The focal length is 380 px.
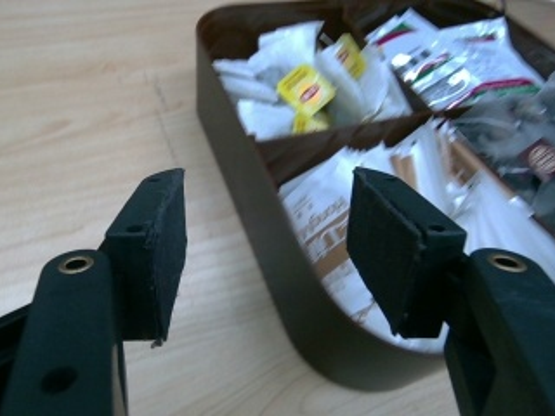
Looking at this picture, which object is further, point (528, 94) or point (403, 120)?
point (528, 94)

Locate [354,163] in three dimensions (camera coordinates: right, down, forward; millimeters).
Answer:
(43, -25, 219)

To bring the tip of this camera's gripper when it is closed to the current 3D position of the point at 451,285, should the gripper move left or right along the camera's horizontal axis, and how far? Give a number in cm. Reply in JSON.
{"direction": "right", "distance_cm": 4.1}

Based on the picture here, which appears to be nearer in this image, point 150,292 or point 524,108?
point 150,292

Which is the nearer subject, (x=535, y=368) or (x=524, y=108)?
(x=535, y=368)

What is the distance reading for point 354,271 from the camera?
183 millimetres

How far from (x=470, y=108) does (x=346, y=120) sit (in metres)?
0.077

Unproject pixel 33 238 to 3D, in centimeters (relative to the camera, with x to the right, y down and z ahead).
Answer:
(-13.6, 1.7, 19.7)

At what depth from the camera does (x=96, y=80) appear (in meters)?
0.286

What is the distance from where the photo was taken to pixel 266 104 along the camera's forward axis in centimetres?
22.6

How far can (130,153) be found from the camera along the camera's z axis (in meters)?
0.246

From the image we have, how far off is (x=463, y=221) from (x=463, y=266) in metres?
0.118

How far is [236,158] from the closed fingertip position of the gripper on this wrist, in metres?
0.104

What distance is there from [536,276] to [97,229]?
0.660 ft

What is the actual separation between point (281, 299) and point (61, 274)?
0.423 ft

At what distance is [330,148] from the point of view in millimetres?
225

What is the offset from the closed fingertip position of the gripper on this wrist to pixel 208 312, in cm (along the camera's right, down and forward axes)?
(-3.0, 5.8, 8.2)

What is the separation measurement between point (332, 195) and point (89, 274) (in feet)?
0.497

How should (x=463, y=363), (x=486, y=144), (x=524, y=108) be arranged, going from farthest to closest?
(x=524, y=108), (x=486, y=144), (x=463, y=363)

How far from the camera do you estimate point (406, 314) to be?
0.086 meters

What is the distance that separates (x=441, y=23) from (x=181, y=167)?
25.7 centimetres

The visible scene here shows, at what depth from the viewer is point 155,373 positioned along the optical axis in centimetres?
16.9

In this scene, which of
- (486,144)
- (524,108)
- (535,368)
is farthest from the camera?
(524,108)

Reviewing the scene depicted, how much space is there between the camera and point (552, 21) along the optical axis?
0.487m

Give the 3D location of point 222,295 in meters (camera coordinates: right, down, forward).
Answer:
(-0.029, 0.046, 0.197)

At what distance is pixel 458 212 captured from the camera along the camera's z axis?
191 mm

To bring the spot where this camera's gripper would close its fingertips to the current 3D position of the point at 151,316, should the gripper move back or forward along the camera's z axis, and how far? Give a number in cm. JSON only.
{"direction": "back", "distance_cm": 2.7}
